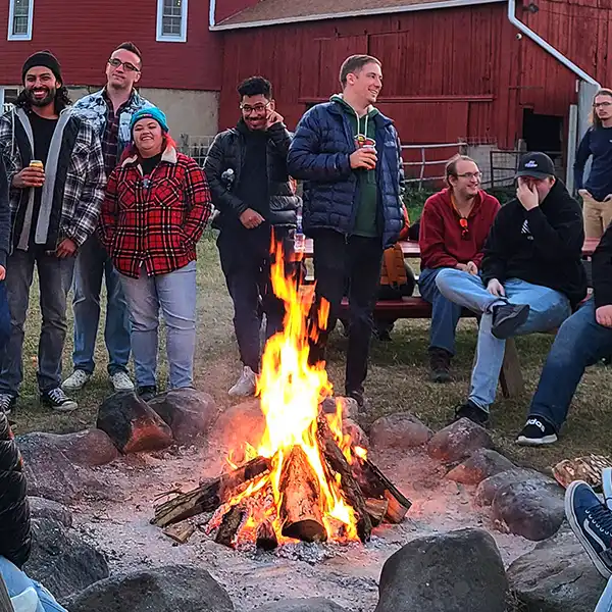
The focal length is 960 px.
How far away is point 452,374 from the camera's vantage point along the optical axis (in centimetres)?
728

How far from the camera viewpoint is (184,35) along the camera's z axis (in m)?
27.3

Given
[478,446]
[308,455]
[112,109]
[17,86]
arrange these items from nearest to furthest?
[308,455]
[478,446]
[112,109]
[17,86]

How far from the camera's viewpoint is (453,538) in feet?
11.0

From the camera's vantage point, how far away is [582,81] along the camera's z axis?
21.9 m

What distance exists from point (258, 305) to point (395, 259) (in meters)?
1.45

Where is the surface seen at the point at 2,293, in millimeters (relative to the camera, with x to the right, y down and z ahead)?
(-1685, -71, 5324)

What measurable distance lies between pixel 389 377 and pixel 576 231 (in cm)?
185

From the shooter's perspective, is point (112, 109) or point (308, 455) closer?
point (308, 455)

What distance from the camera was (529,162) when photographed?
6117 millimetres

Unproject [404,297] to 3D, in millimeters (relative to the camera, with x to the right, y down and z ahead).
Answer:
(819, -72, 7977)

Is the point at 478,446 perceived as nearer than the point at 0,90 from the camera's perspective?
Yes

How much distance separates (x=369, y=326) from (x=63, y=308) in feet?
6.42

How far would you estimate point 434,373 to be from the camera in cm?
714

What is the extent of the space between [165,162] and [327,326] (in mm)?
1458

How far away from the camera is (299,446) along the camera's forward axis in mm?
4355

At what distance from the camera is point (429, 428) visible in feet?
19.1

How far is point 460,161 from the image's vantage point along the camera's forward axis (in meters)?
7.43

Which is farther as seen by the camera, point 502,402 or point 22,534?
point 502,402

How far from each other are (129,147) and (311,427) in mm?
2530

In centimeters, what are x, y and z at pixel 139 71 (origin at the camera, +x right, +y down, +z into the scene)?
(-116, -162, 664)

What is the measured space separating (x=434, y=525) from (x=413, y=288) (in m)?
4.08

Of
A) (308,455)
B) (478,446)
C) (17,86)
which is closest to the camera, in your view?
(308,455)
